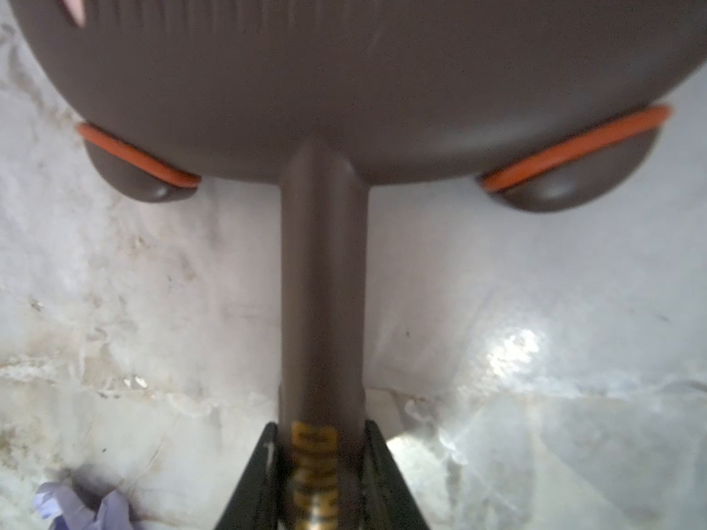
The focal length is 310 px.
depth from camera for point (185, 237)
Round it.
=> I'd estimate 9cm.
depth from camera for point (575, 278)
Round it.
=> I'd estimate 8cm.
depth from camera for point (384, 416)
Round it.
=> I'd estimate 10cm.
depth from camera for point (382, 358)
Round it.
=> I'd estimate 9cm.
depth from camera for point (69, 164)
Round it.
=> I'd estimate 9cm.
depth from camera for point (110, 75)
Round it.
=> I'd estimate 6cm.
